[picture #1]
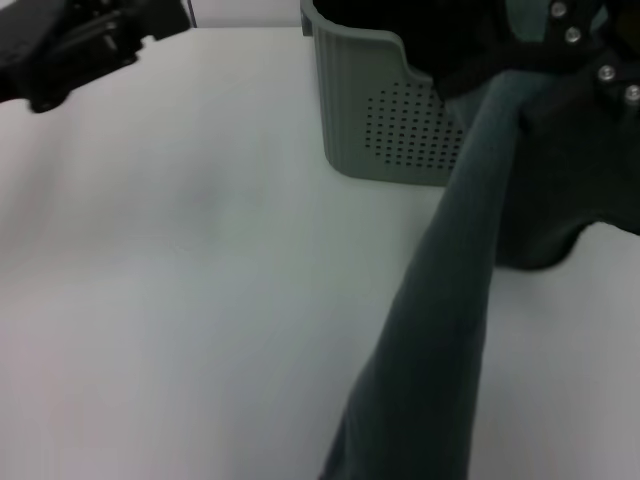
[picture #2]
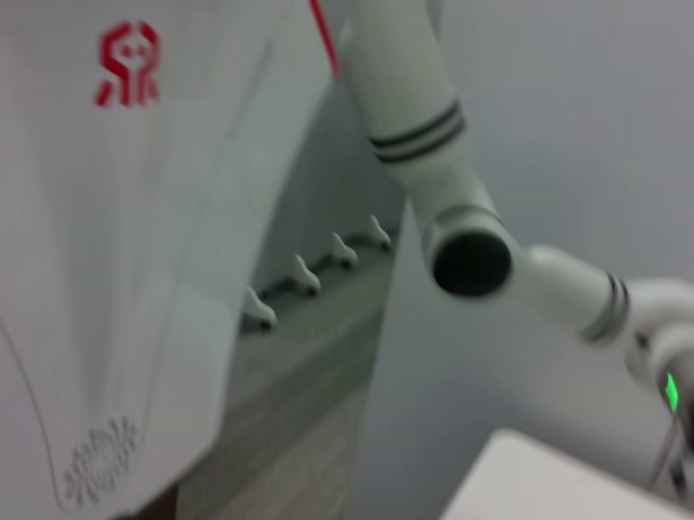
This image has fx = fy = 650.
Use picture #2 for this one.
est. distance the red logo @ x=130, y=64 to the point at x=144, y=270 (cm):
9.0
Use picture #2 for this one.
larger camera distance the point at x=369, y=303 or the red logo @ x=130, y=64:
point at x=369, y=303
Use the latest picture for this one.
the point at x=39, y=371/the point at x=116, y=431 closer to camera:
point at x=39, y=371
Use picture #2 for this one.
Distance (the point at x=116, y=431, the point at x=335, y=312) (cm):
245.4
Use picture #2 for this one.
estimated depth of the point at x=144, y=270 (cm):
27.9
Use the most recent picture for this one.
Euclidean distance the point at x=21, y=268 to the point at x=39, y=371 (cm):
4.7
